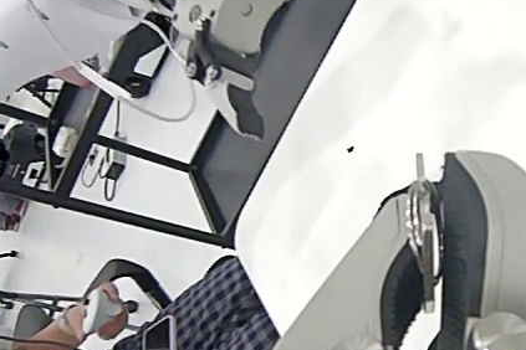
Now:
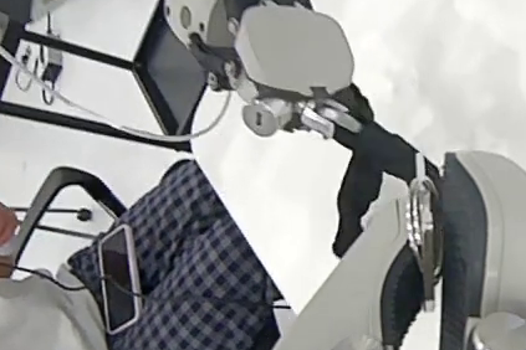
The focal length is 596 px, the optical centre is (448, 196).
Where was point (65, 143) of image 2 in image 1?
[121, 237]
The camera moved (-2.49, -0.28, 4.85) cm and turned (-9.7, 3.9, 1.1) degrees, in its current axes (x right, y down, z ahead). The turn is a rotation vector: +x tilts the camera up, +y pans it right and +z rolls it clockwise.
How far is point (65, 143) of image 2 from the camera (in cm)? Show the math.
Match in image 1: (121, 237)
Lens distortion: small
Corrected for the turn = (121, 237) rotated by (9.7, -3.9, -1.1) degrees = (65, 142)
Disparity in y = 142 - 143 = -1 px, too small to triangulate
Estimated depth ≈ 252.0 cm
